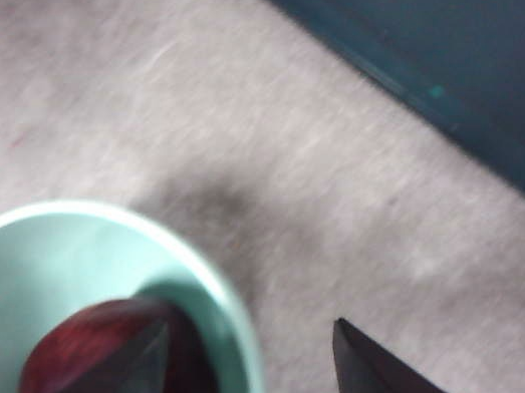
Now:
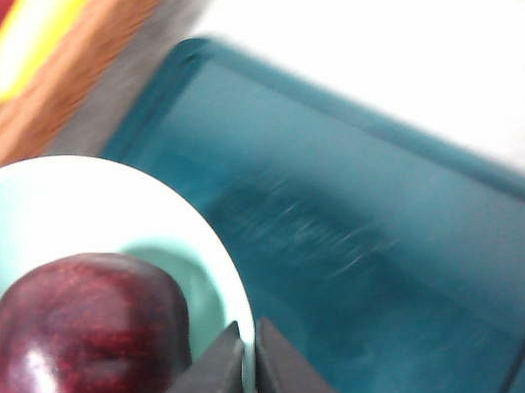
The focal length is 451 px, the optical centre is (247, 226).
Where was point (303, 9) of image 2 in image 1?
out of view
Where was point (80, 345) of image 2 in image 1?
moved
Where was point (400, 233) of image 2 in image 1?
out of view
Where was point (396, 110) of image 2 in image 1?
out of view
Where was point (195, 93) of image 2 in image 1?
out of view
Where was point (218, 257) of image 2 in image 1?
moved
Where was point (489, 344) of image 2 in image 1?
out of view
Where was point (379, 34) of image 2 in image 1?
out of view
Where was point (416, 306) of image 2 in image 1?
out of view
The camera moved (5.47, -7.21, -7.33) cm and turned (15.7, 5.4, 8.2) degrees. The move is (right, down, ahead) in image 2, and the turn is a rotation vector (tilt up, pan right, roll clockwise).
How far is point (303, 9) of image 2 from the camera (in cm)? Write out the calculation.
Match in image 1: out of view, so can't triangulate
Estimated depth ≈ 28.6 cm
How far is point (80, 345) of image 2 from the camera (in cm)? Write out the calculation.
Match in image 1: it moved, so can't triangulate
Estimated depth ≈ 11.8 cm
